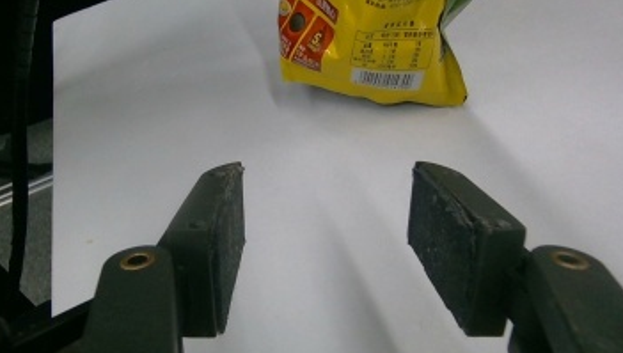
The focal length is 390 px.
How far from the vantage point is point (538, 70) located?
214 millimetres

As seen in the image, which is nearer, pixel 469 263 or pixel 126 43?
pixel 469 263

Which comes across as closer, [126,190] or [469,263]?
[469,263]

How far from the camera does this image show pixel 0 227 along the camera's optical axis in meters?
1.032

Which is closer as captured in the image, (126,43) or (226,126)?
(226,126)

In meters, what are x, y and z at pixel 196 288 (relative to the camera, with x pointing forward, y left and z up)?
(0.075, 0.023, -0.022)

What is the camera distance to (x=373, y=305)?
0.494 feet

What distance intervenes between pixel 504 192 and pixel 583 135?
51 millimetres

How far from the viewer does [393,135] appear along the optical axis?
202 mm

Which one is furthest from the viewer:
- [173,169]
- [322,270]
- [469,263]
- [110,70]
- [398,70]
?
[110,70]

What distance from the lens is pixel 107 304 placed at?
59mm

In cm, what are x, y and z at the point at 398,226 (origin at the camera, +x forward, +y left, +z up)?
(17.0, -3.8, -2.2)

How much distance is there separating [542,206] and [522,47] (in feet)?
0.367

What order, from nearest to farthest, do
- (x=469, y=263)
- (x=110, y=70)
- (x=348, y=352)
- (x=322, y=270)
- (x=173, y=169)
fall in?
1. (x=469, y=263)
2. (x=348, y=352)
3. (x=322, y=270)
4. (x=173, y=169)
5. (x=110, y=70)

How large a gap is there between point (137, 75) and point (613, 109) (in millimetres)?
286

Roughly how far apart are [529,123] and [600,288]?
0.151 meters

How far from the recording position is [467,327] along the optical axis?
0.078 metres

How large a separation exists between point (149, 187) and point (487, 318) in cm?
18.2

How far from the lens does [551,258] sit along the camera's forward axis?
6.9 cm

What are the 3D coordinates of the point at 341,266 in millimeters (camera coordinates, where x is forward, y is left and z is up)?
(162, -13, -38)

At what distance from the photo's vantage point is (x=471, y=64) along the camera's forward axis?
0.225 meters

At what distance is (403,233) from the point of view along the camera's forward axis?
167 millimetres

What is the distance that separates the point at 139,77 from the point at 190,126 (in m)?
0.075
